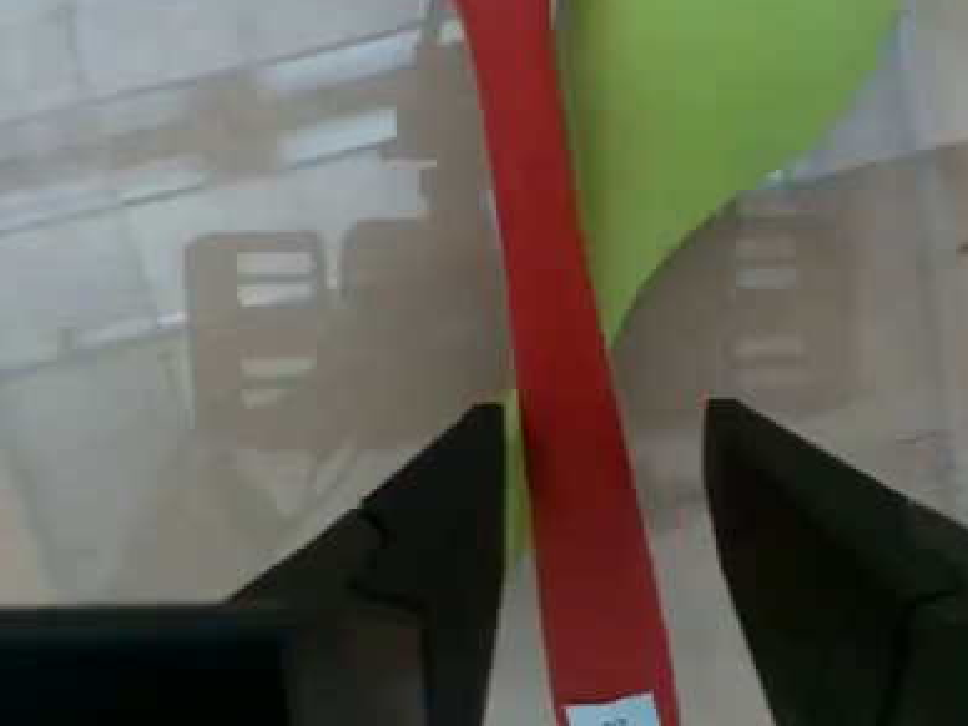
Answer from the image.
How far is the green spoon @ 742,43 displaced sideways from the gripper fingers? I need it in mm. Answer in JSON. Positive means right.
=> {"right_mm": 17}
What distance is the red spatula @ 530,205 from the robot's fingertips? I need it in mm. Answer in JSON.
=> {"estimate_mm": 32}
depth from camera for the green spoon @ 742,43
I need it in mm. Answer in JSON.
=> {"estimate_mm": 99}
